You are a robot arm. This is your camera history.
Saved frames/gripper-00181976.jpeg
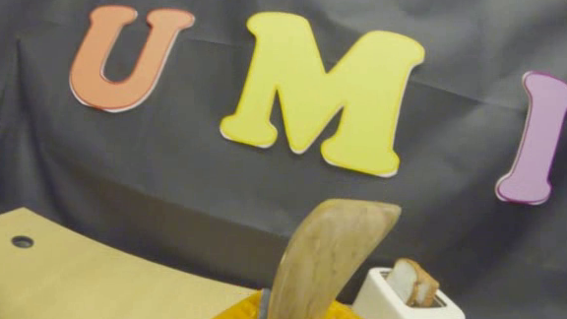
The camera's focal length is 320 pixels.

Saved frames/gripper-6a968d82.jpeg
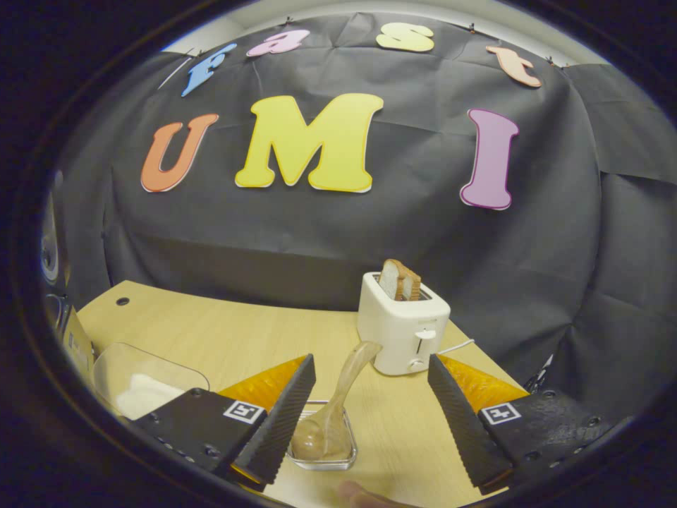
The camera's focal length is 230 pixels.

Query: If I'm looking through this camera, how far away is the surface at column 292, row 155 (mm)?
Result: about 511 mm
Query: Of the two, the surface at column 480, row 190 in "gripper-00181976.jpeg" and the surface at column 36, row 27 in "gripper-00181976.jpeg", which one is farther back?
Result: the surface at column 36, row 27 in "gripper-00181976.jpeg"
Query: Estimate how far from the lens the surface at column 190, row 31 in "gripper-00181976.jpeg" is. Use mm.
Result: about 668 mm
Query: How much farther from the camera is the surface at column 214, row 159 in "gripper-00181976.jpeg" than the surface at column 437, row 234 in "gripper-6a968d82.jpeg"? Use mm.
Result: 118 mm
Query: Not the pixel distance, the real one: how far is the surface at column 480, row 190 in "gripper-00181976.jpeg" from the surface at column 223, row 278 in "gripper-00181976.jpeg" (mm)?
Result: about 563 mm
